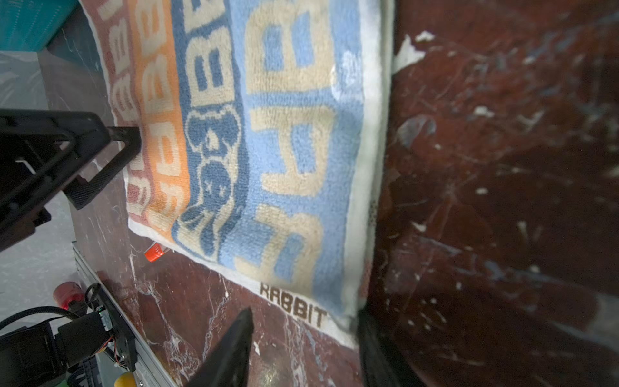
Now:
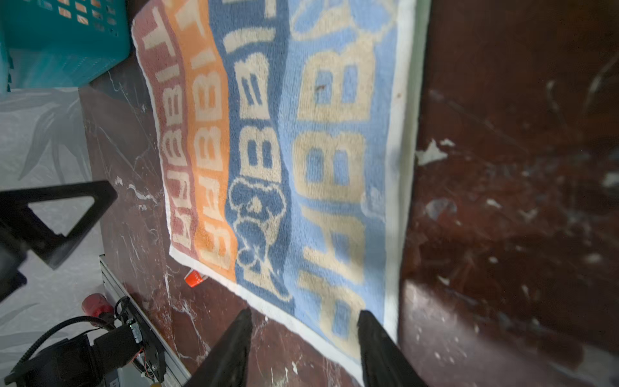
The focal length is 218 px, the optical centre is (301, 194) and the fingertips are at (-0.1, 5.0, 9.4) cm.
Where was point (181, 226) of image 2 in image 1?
[137, 193]
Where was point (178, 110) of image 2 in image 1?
[124, 50]
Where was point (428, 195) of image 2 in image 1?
[401, 115]
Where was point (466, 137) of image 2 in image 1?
[449, 22]
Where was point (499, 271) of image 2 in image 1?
[489, 205]
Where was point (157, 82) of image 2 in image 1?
[101, 20]
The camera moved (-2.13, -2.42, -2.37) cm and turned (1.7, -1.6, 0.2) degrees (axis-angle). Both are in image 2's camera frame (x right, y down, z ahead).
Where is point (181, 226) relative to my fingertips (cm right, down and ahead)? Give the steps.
Match in image 1: (137, 193)
Lens distortion: small
Corrected for the turn = (137, 193) rotated by (-1.7, 1.6, -0.2) degrees = (146, 200)
Disparity in x = 146 - 181 = -35 px
Pixels from centre = 146 - 301 = -155 px
Depth = (focal length · move right - pixels from centre · move ahead) / disparity = (218 · (-2.13) - (-155) · (-2.37)) / (-35) = (-464.34 - 367.35) / (-35) = -831.69 / (-35) = 23.8 cm
Right of the camera ≈ -13.1 cm
Down from the camera ≈ 3.2 cm
From the fingertips = (right, down, depth) - fingertips = (-13.1, 3.2, 23.8) - (-0.1, 5.0, 9.4) = (-13.0, -1.8, 14.4) cm
If I closed now, would that point be between the fingertips? no
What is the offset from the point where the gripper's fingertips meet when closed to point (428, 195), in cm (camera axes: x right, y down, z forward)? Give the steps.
Match in image 1: (401, 115)
Lens distortion: small
Corrected for the turn = (401, 115) rotated by (-1.7, 1.6, -0.2) degrees = (407, 121)
Disparity in y = 121 - 195 = -74 px
Pixels from centre = 121 - 194 = -73 px
Depth = (focal length · move down - pixels from centre · move ahead) / disparity = (218 · (-2.42) - (-73) · (-2.37)) / (-74) = (-527.56 - 173.01) / (-74) = -700.57 / (-74) = 9.5 cm
Right of the camera = (x - centre x) · depth / focal length = (428 - 301) · 9.5 / 218 = 5.5 cm
Down from the camera = (y - centre y) · depth / focal length = (195 - 194) · 9.5 / 218 = 0.0 cm
From the fingertips = (right, down, depth) - fingertips = (5.5, 0.0, 9.5) - (-0.1, 5.0, 9.4) = (5.6, -5.0, 0.1) cm
If I closed now, would that point be between the fingertips? no
